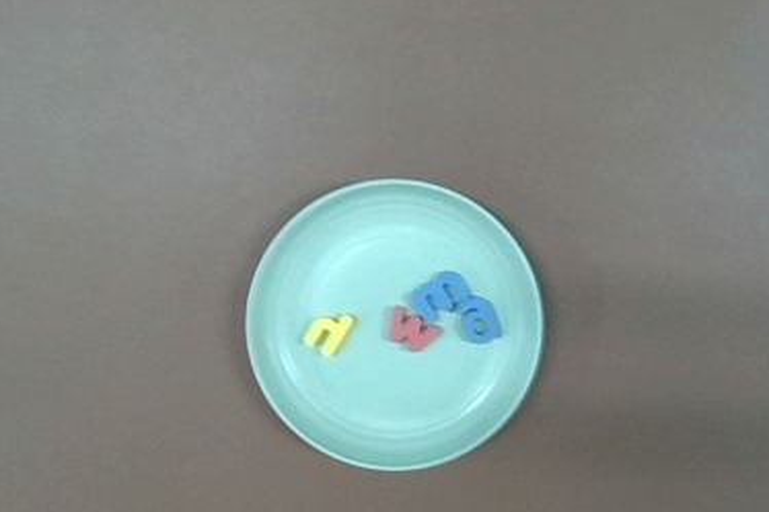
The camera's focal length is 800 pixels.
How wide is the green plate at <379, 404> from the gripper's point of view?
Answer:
200mm
